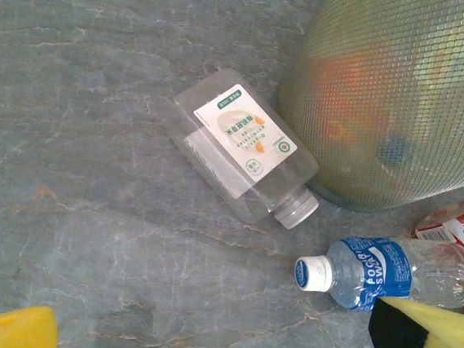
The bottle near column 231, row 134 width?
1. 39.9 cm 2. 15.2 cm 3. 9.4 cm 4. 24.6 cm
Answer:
3
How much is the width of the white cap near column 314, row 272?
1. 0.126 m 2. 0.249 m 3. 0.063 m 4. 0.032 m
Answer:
4
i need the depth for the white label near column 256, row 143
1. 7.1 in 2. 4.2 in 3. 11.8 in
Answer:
3
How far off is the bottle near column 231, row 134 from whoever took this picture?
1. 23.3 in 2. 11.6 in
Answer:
2
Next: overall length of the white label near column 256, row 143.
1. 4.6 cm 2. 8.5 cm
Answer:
2
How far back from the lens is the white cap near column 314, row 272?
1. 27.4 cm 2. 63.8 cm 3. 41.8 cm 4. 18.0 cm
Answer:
1
